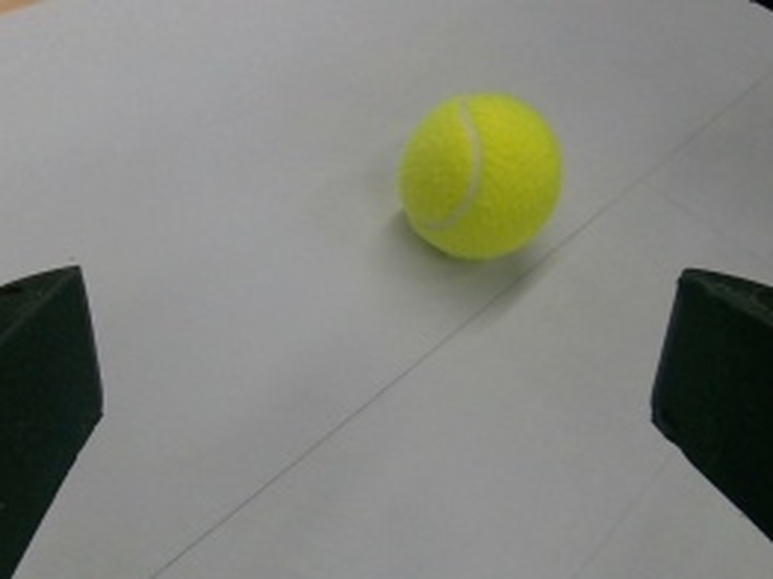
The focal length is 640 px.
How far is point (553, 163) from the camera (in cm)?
24.7
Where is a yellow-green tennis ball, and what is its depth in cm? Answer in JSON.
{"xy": [482, 160], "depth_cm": 23.7}
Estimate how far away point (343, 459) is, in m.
0.226
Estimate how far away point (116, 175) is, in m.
0.287
